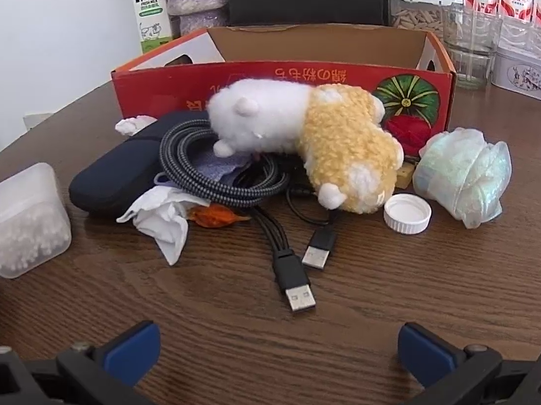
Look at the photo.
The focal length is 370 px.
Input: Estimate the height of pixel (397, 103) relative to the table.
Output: 4 centimeters.
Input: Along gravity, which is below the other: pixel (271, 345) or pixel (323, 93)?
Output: Pixel (271, 345).
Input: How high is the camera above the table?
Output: 15 centimeters.
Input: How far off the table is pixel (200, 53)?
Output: 4 centimeters.
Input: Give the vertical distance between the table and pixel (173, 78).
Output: 6 centimeters.
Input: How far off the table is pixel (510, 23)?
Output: 9 centimeters.
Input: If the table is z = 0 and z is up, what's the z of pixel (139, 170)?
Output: 3 centimeters.
